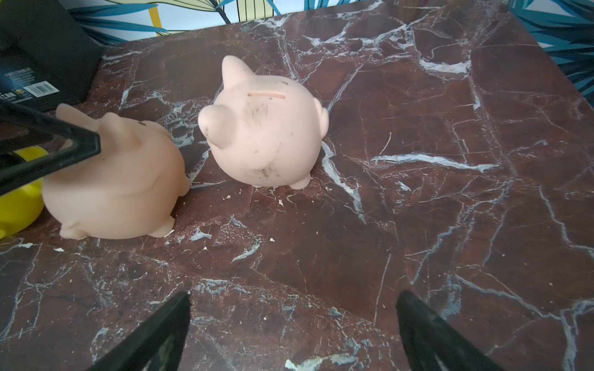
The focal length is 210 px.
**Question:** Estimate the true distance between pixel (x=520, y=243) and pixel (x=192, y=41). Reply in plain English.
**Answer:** My estimate is 21.9 in.

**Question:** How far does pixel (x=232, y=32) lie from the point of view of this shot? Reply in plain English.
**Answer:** Approximately 15.9 in.

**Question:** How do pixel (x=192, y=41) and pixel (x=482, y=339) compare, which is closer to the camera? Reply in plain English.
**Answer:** It looks like pixel (x=482, y=339) is nearer.

